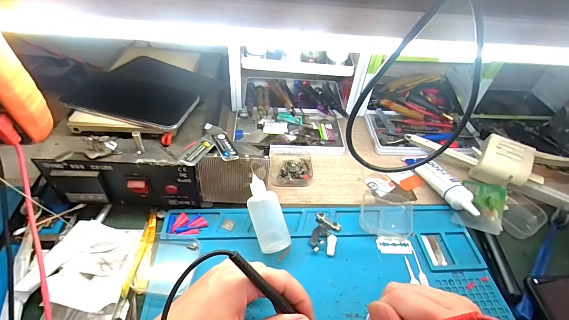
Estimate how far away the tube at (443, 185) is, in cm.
41.9
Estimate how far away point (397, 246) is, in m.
0.357
